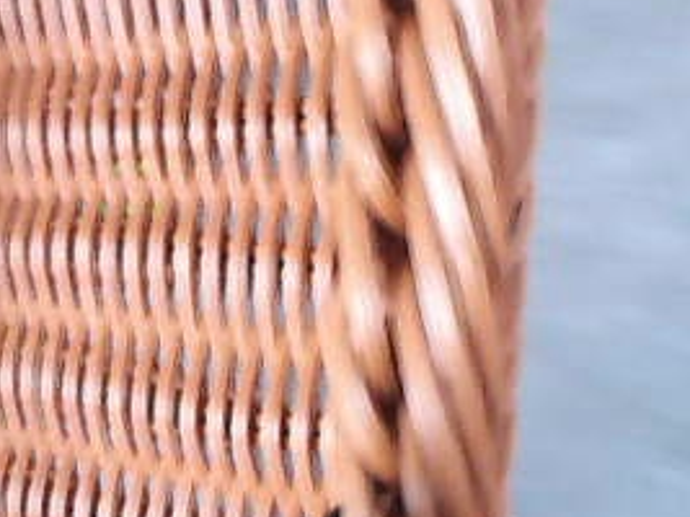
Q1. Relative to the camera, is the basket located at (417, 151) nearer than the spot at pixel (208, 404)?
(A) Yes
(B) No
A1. (A)

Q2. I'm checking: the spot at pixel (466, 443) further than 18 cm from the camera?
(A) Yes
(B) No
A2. (B)

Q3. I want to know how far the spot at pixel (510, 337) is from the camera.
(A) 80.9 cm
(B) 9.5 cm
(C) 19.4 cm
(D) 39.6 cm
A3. (B)

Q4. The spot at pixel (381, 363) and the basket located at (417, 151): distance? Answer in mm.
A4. 18 mm

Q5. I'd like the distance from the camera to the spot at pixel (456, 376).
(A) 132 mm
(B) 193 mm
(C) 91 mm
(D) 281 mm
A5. (C)

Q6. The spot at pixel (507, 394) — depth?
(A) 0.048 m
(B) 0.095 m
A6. (B)

